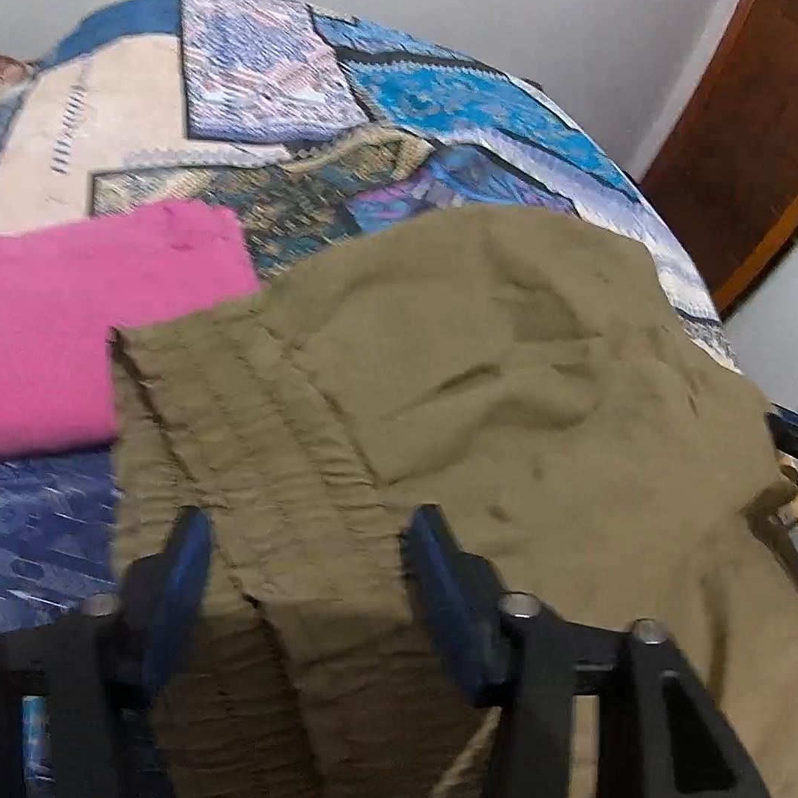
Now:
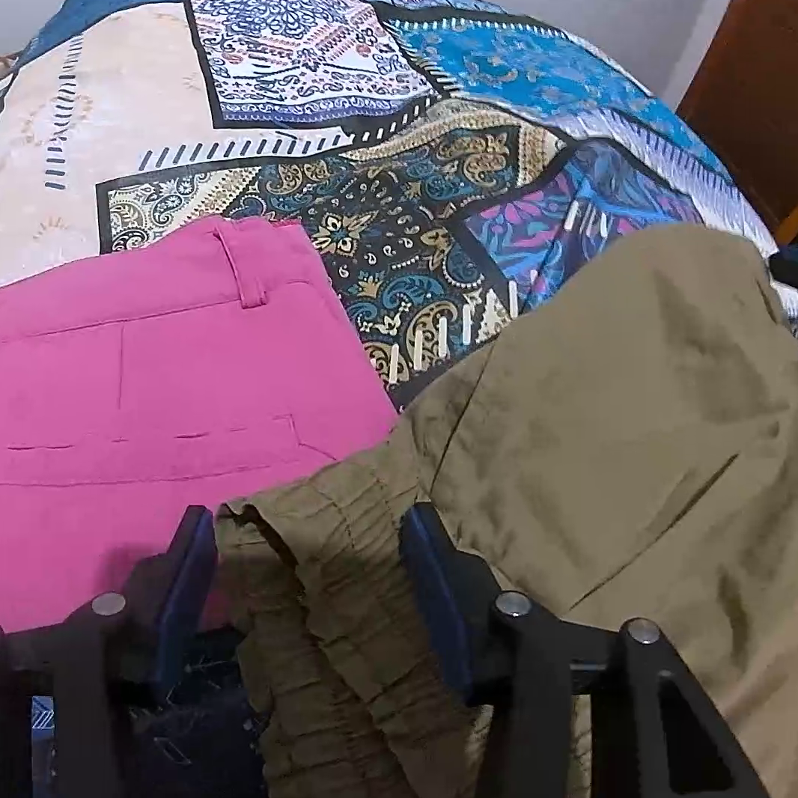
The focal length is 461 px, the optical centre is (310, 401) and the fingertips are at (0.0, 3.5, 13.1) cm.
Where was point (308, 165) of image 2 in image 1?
[253, 173]
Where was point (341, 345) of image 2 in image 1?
[242, 279]
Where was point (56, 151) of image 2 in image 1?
[62, 144]
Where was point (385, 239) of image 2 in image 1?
[290, 219]
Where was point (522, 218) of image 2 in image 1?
[390, 200]
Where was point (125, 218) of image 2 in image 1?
[108, 200]
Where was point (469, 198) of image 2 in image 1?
[356, 190]
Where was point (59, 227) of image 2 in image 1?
[58, 201]
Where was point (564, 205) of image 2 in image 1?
[424, 190]
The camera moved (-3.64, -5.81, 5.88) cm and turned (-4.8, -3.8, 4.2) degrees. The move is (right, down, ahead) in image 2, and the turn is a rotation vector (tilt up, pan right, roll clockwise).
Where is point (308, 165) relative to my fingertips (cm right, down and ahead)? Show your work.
Match in image 1: (253, 173)
Lens distortion: too large to triangulate
Depth ~ 25.3 cm
Right of the camera ~ -0.1 cm
Down from the camera ~ -14.2 cm
From the fingertips = (right, down, depth) - fingertips = (-0.1, -14.2, 25.3) - (0.0, 3.5, 13.1) = (-0.1, -17.7, 12.2) cm
Between the fingers? no
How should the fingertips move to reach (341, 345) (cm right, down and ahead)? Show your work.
Match in image 1: (242, 279)
Lens distortion: small
Without the rotation = (242, 279) rotated by (4.8, 3.8, -4.2) degrees = (261, 242)
Parallax in y = 242 - 345 = -103 px
Pixels from centre = 242 - 401 = -159 px
Depth = (focal length * move down - pixels from centre * move ahead) / parallax = (461 * (-5.81) - (-159) * 5.88) / (-103) = (-2678.41 - (-934.92)) / (-103) = -1743.49 / (-103) = 16.9 cm
Right of the camera = (x - centre x) * depth / focal length = (341 - 310) * 16.9 / 461 = 1.1 cm
Down from the camera = (y - centre y) * depth / focal length = (345 - 401) * 16.9 / 461 = -2.1 cm
From the fingertips = (right, down, depth) - fingertips = (1.1, -2.1, 16.9) - (0.0, 3.5, 13.1) = (1.1, -5.6, 3.8) cm
Between the fingers? no
